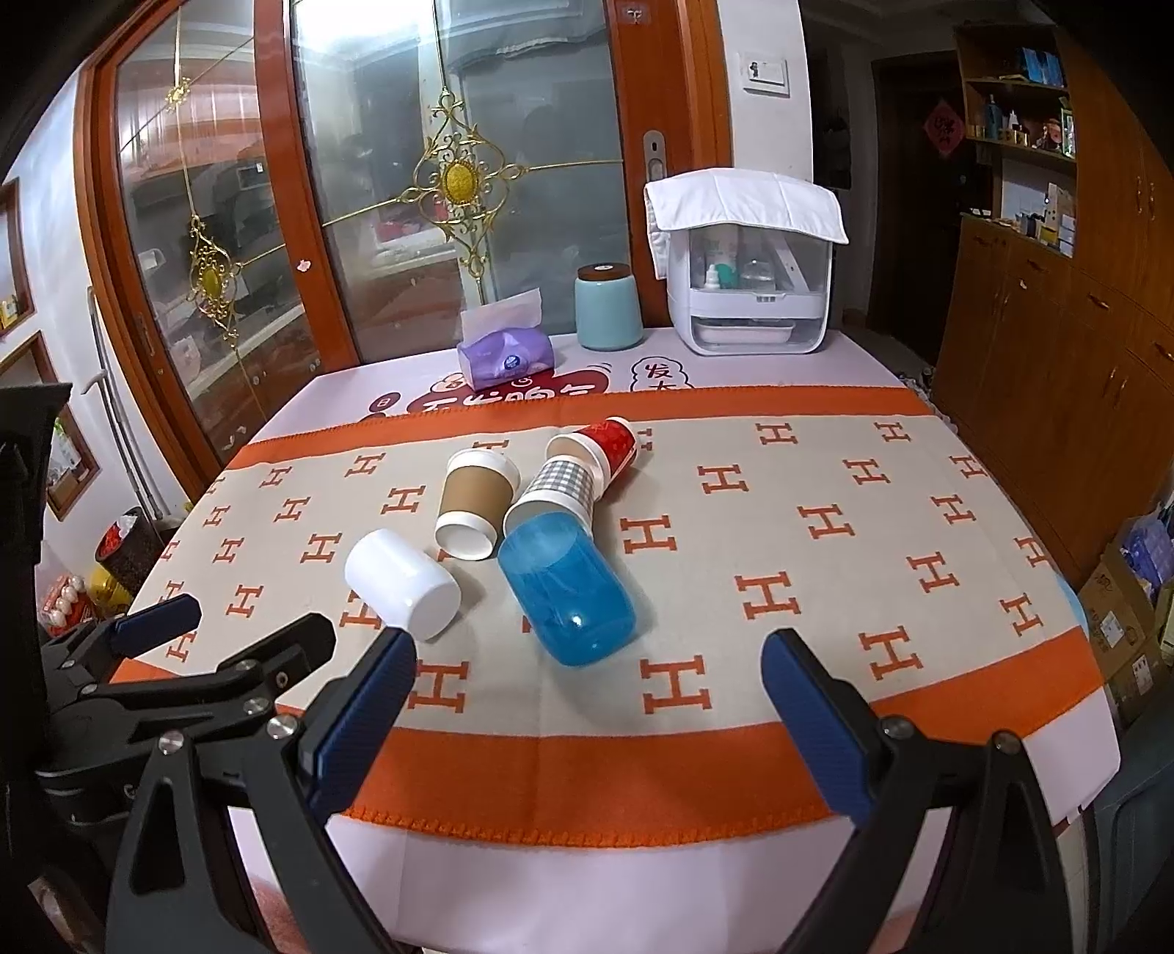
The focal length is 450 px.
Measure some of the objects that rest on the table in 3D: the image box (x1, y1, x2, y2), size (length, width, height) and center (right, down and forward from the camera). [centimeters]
- blue plastic cup: [498, 511, 636, 666], [10.1, 6.3, 6.2], [-1.5, 8.6, 31.5] cm

